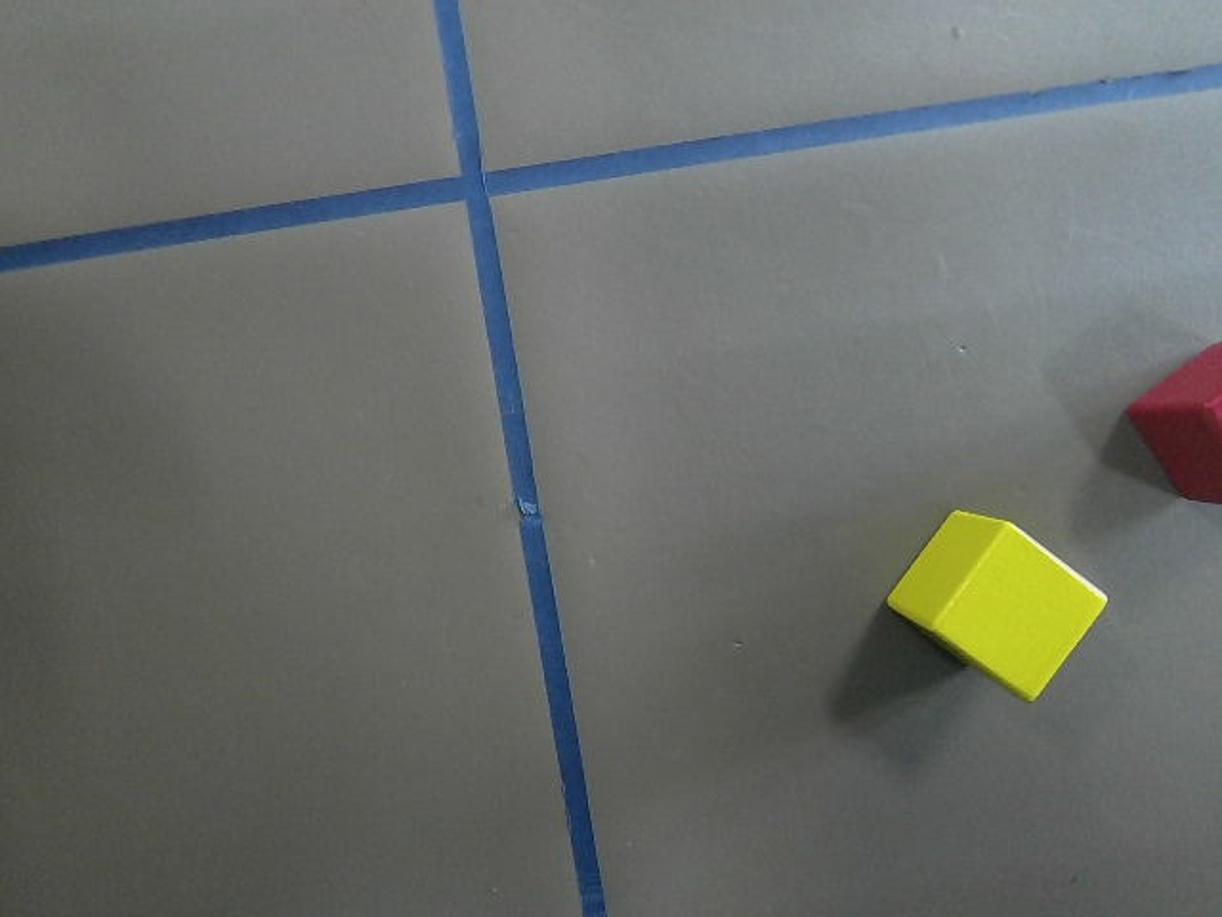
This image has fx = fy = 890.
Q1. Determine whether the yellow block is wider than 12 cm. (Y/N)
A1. N

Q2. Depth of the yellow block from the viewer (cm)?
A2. 32.6

